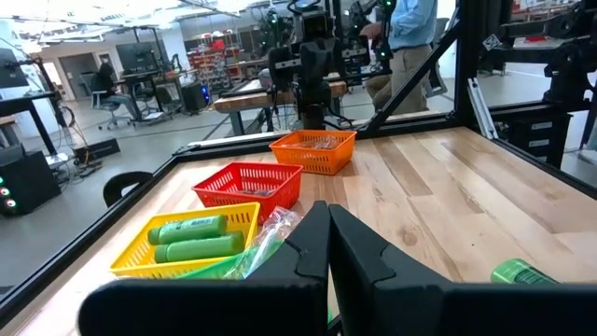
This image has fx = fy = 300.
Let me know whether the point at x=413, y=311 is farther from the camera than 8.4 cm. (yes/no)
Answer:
No.
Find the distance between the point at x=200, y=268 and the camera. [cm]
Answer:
32.8 cm.
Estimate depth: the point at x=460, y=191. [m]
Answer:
0.474 m.
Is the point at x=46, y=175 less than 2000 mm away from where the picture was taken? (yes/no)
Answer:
No.
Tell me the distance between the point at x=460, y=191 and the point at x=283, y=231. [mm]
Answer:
313 mm.
